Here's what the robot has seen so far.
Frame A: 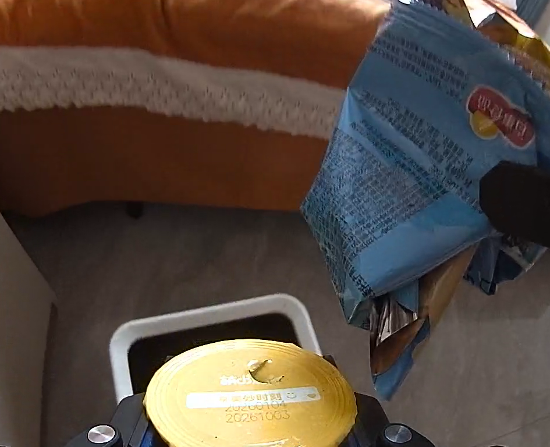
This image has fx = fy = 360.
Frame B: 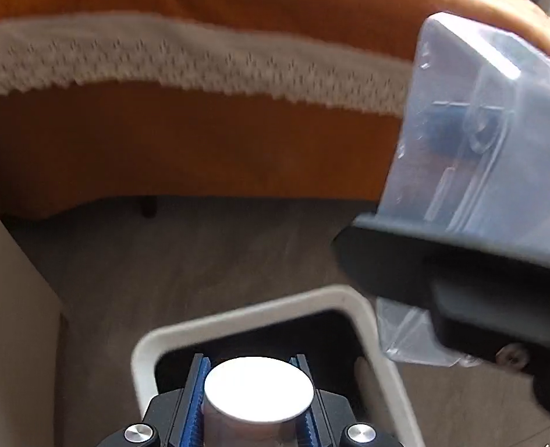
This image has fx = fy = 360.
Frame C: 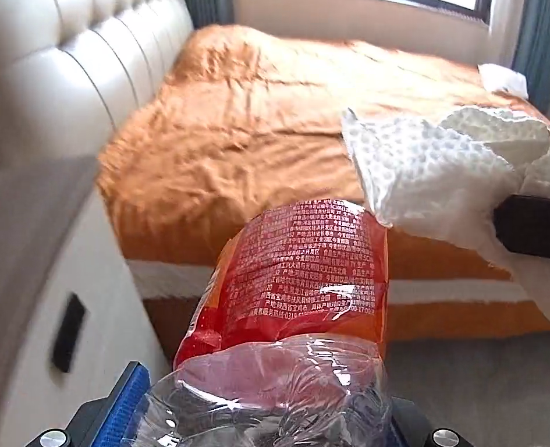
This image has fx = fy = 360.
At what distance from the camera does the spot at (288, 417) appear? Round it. The spot at (288, 417) lies at roughly 7 cm from the camera.
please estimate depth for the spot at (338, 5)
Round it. The spot at (338, 5) lies at roughly 198 cm from the camera.
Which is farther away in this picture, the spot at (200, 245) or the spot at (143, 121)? Between the spot at (200, 245) and the spot at (143, 121), the greater distance from the camera belongs to the spot at (143, 121).
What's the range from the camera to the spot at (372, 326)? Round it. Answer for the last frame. The distance between the lens and the spot at (372, 326) is 9 cm.
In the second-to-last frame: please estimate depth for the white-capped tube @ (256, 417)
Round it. In camera coordinates, the white-capped tube @ (256, 417) has a depth of 8 cm.
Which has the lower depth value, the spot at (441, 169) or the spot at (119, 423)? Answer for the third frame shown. From the camera's viewpoint, the closer of the spot at (441, 169) and the spot at (119, 423) is the spot at (119, 423).
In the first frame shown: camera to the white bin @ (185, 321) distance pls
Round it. The white bin @ (185, 321) is at a depth of 34 cm.
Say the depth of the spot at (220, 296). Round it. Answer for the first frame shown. Along the camera's viewing axis, the spot at (220, 296) is 68 cm out.
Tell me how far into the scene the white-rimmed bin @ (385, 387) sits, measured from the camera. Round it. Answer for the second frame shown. Measured from the camera, the white-rimmed bin @ (385, 387) is 27 cm away.
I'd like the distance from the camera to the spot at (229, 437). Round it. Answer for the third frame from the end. The camera's distance to the spot at (229, 437) comes out to 7 cm.
